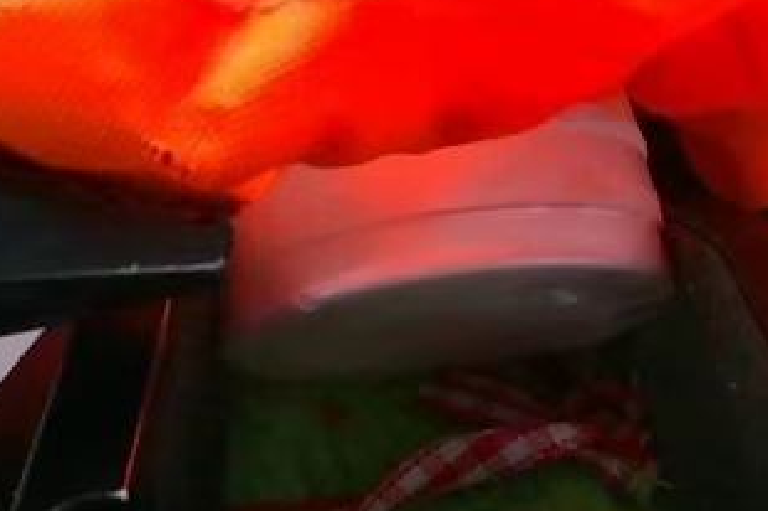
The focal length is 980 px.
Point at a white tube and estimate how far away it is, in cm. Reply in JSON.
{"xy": [444, 234], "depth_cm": 6.8}
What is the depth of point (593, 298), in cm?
7.5
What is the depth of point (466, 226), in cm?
6.8
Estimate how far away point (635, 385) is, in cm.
8.7
